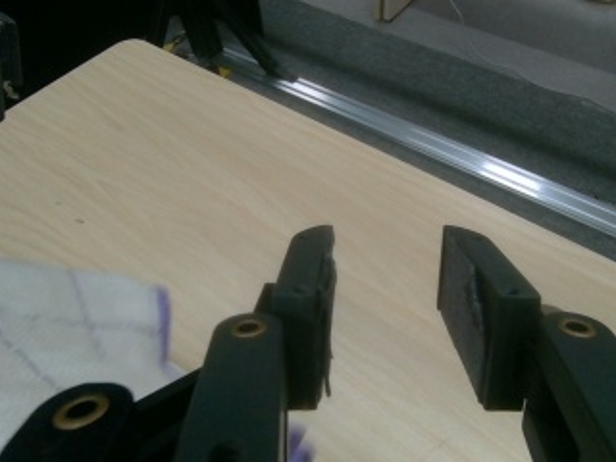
Tell me how far into the scene point [255, 101] sits, measured from the camera. A rough figure will do. Answer: 43 cm
Say the depth of point [89, 359]. A rough figure will do. Answer: 30 cm
For point [547, 247] and point [547, 179], whose distance to the camera is larger? Answer: point [547, 179]
Distance of point [20, 226] from the lens? A rough figure will do. Answer: 38 cm
Ranking point [514, 64] and point [474, 247] by distance from the camera, which comes out farther? Answer: point [514, 64]
If you measured straight from point [547, 179] to point [255, 101] with a ruler, what would you get? A rough figure will do. Answer: 94 cm
